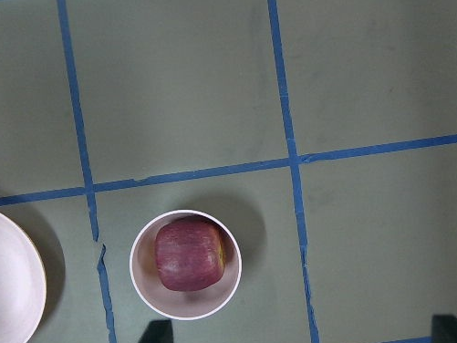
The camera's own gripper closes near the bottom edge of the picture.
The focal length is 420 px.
The estimated depth of the apple from the camera is 46.2 cm.
In this image, the bowl @ [186, 306] sits on the gripper's left.
The lateral shift required before the jaws line up with the apple is 10.0 cm to the left.
